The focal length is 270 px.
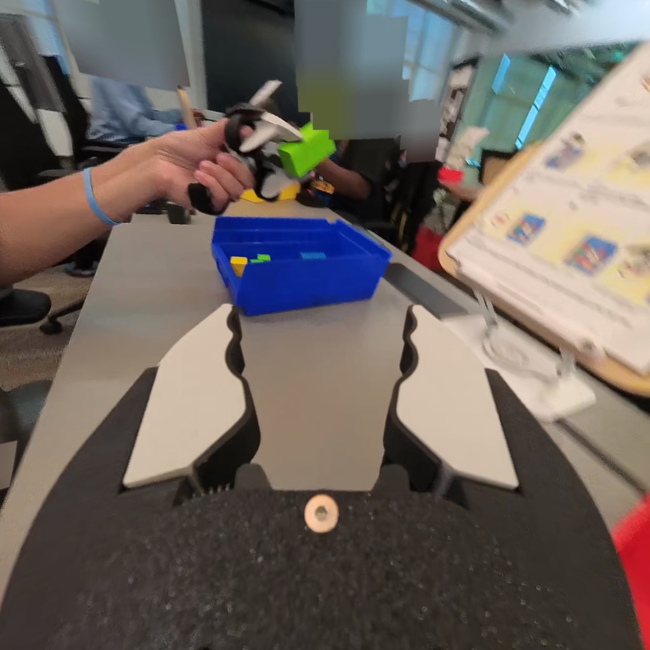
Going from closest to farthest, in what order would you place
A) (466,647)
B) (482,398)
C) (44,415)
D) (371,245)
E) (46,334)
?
(466,647)
(482,398)
(44,415)
(371,245)
(46,334)

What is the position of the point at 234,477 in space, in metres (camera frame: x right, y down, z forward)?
(-0.023, 0.039, 0.070)

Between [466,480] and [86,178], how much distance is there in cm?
47.3

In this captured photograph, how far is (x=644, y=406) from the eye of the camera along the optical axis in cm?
113.3

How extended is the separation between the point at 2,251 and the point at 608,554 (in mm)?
539

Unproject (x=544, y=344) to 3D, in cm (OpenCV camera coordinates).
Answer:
(146.0, 12.9, 181.3)

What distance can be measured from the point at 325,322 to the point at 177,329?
234 mm

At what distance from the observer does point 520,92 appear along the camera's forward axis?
4.90 meters

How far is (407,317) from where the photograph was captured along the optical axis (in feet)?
0.39

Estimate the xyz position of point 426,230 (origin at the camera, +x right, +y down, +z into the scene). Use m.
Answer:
(1.034, -0.965, 2.790)

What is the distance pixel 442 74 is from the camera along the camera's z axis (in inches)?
194.06

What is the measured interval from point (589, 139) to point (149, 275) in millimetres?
720

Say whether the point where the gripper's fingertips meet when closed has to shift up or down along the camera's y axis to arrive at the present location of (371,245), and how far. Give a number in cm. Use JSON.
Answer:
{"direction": "up", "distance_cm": 15.4}

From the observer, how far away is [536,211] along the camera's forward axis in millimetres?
389

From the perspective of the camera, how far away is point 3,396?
0.34 m

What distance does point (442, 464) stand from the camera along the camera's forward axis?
6.1cm

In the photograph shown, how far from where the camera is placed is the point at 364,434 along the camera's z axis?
1.028 feet

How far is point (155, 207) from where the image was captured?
834 millimetres

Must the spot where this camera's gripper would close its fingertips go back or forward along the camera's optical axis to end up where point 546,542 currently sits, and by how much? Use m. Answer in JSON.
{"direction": "back", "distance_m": 0.094}

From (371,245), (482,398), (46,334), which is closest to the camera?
(482,398)

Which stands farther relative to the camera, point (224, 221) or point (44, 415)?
point (224, 221)

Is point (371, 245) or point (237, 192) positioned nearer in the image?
point (237, 192)

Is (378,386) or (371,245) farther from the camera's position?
(371,245)

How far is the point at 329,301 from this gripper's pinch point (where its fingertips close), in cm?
37.8

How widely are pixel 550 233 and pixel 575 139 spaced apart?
5.82 inches

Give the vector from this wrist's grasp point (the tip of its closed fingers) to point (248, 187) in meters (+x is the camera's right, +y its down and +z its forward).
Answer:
(-0.100, -0.172, 0.218)

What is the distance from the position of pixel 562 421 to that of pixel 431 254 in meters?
2.37
